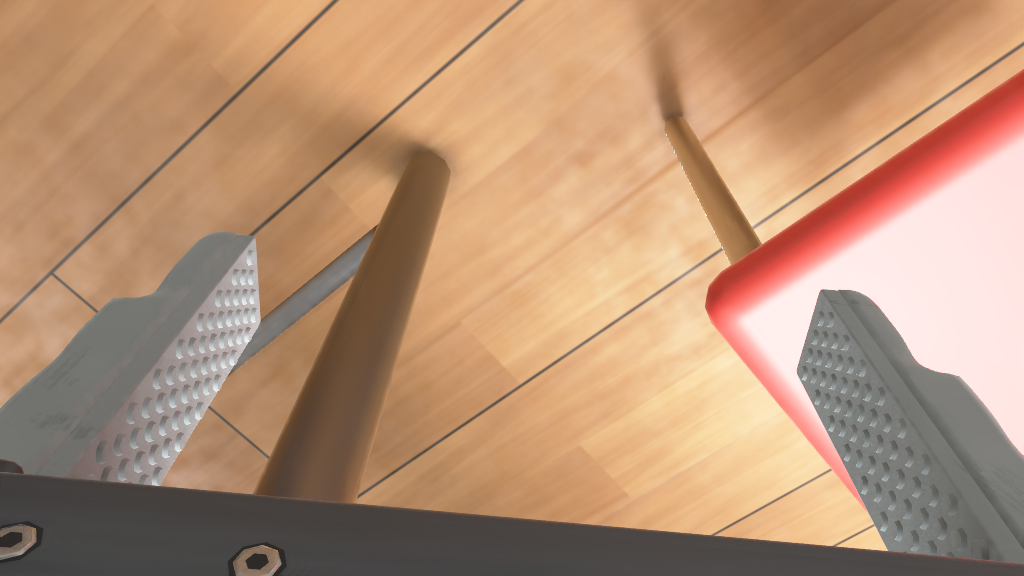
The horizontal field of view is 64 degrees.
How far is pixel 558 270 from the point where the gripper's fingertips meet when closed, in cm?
88.0

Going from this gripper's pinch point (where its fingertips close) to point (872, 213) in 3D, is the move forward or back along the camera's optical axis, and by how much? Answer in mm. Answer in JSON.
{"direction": "forward", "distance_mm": 329}

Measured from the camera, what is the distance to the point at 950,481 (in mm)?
109

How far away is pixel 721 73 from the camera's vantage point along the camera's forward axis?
92.4 cm

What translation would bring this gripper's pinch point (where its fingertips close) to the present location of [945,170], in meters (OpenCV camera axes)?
(0.250, -0.072, 0.314)

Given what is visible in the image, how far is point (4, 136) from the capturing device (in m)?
0.983

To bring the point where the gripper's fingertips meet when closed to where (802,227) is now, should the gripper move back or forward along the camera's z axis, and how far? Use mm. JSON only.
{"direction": "forward", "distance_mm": 352}

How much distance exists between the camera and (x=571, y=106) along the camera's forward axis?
3.104 ft

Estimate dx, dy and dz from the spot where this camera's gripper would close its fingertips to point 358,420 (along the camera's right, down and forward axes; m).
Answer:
(-0.099, 0.078, 0.335)

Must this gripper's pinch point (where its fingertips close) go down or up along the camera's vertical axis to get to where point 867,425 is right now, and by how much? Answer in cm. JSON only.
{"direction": "down", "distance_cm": 1.9}

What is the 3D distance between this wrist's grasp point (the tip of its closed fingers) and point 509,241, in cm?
86.4

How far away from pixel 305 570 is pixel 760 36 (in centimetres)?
93.7

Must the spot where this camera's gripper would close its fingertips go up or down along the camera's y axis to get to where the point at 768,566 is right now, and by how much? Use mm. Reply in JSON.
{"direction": "down", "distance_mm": 22}

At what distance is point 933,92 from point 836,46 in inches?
5.06

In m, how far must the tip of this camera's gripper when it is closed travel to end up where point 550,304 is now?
0.901

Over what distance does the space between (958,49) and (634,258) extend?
1.408 feet

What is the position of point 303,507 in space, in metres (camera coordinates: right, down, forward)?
(-0.019, 0.020, 0.075)

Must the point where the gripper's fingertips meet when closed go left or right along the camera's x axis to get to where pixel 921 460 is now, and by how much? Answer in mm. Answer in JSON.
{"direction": "right", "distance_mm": 54}

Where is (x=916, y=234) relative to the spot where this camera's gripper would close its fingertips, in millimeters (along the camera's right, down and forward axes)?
(241, -36, 329)

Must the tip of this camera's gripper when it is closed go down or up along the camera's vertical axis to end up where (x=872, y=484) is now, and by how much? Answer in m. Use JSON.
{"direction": "down", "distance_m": 0.028}
